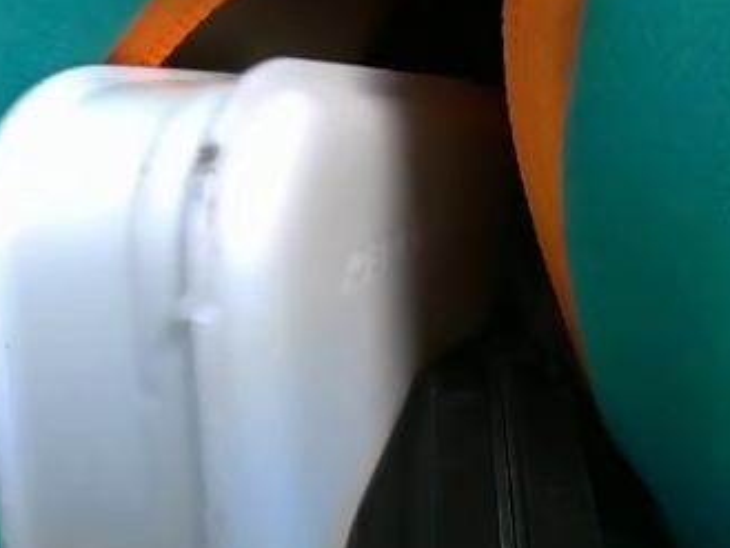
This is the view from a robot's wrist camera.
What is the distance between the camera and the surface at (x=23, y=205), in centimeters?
It's about 7.9 centimeters away.
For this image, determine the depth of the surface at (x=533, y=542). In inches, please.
The surface at (x=533, y=542) sits about 2.9 inches away.
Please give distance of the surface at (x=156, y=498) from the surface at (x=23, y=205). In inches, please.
Looks like 1.1 inches.
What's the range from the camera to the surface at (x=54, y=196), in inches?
Around 3.1 inches.
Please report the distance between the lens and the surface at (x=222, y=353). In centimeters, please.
The depth is 7.7 centimeters.
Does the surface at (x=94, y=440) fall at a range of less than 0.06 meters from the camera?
no
